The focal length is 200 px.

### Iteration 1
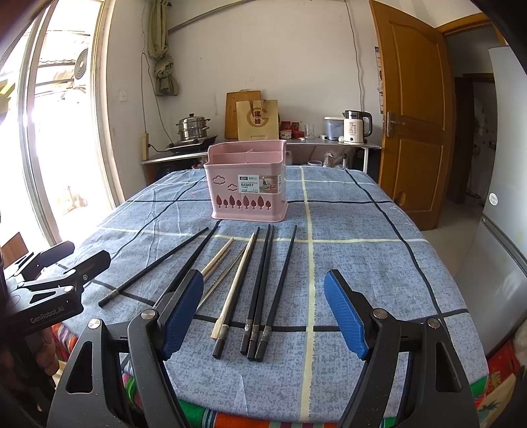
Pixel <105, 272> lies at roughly 25.0 cm from the camera.
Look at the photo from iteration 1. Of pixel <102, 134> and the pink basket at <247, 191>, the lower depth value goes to the pink basket at <247, 191>.

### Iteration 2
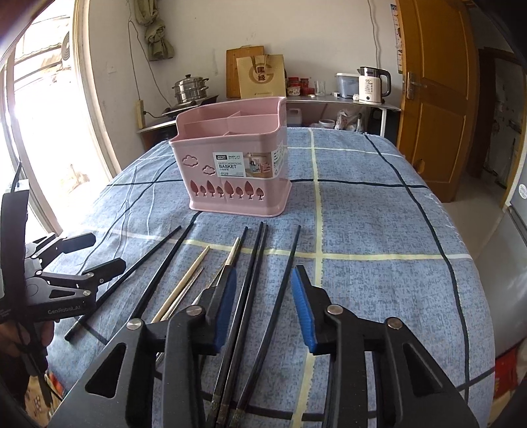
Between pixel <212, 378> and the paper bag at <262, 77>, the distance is 144.9 cm.
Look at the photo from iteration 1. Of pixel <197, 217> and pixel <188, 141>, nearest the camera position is pixel <197, 217>.

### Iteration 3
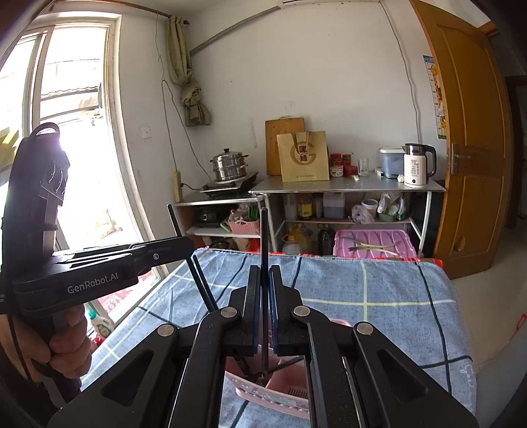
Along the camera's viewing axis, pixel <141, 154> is 115.6 cm out.
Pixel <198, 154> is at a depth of 166.3 cm.

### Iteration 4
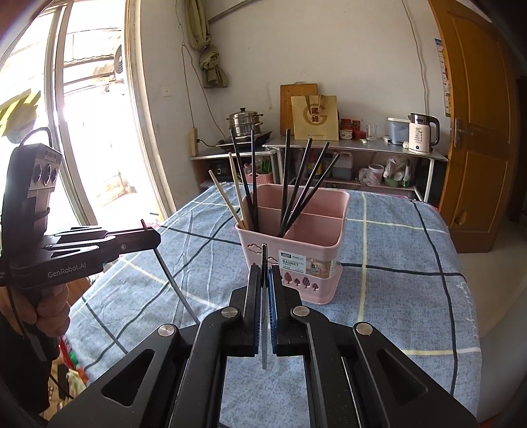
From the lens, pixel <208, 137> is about 164.1 cm away.
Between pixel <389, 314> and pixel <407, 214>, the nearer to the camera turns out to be pixel <389, 314>.
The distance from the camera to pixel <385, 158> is 130.0 cm.
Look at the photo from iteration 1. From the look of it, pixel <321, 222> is 35.2 cm from the camera.
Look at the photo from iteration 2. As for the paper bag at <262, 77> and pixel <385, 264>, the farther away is the paper bag at <262, 77>.
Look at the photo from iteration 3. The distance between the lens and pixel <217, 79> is 140.0 cm.
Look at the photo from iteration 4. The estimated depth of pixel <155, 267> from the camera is 39.0 cm.
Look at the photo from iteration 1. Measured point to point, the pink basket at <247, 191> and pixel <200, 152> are 117.0 cm apart.
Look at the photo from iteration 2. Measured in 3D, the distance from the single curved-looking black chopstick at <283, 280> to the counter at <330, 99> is 126.1 cm.
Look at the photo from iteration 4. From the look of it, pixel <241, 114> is 133.6 cm from the camera.
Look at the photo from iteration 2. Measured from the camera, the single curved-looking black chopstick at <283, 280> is 18.6 cm away.
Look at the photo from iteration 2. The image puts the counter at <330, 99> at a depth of 105.4 cm.
